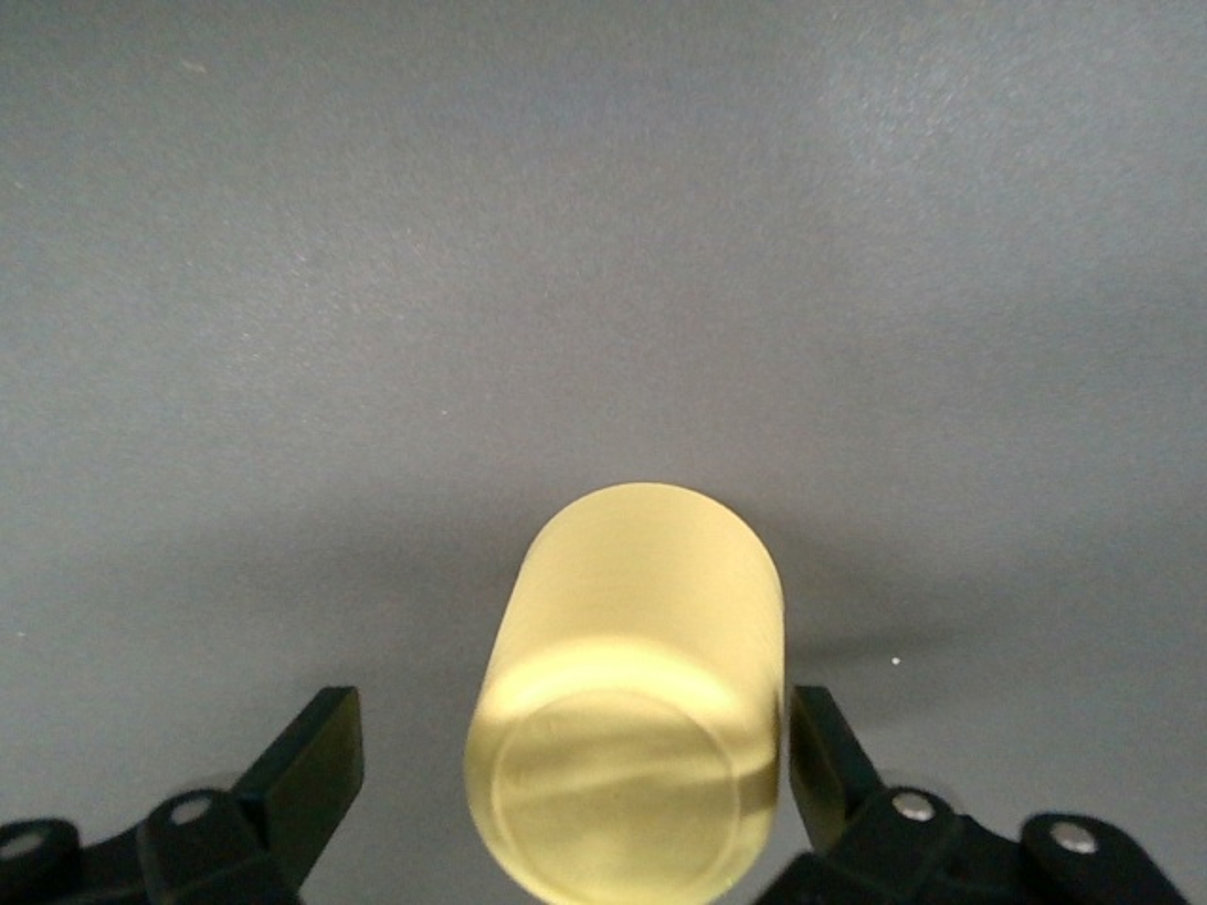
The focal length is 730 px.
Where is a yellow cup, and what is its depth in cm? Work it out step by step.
Position in the image: (623, 749)
Edge pixels: (484, 687), (781, 703)
Span in the image = √((781 - 484)² + (703 - 687)²) = 297 px
Physical span ≈ 5.6 cm
Distance = focal length · physical span / span in the image = 730 · 5.6 / 297 = 13.8 cm
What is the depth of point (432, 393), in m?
0.204
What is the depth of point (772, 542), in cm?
20.3
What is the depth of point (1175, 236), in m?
0.181
